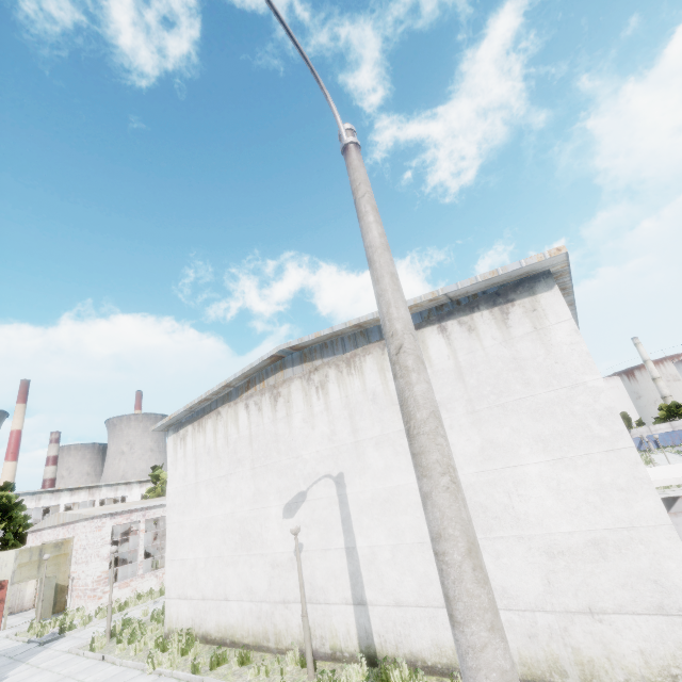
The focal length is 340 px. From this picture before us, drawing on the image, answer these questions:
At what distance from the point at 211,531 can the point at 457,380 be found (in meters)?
10.8

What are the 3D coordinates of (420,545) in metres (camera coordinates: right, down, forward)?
(1.94, 4.99, 8.34)

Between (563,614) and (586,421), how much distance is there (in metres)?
3.71

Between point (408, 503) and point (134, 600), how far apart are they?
21366 mm

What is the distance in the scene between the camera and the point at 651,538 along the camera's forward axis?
6082 mm

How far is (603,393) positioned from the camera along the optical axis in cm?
691

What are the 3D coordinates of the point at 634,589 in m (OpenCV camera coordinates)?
(5.23, 4.43, 6.07)

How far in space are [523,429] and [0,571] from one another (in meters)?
34.2

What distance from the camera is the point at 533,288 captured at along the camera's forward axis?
318 inches

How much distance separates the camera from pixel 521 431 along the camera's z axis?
25.0 ft

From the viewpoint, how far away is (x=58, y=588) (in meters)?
20.7

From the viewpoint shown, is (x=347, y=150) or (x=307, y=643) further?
(x=307, y=643)

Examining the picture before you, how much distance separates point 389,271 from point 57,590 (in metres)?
29.2

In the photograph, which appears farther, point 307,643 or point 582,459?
point 307,643

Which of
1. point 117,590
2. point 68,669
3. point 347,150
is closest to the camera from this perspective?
point 347,150

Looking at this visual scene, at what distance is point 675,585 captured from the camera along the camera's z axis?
19.0 feet

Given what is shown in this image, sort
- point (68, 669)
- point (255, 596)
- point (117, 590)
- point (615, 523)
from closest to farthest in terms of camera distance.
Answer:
point (615, 523), point (255, 596), point (68, 669), point (117, 590)

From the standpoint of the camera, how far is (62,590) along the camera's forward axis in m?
20.8

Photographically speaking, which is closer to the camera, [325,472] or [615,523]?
[615,523]

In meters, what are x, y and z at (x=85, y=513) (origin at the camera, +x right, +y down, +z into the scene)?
(-16.38, 11.05, 21.89)

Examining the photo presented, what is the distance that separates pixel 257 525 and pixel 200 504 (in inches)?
132

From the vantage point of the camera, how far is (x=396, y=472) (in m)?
9.09

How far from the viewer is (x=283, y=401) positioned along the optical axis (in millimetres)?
12047
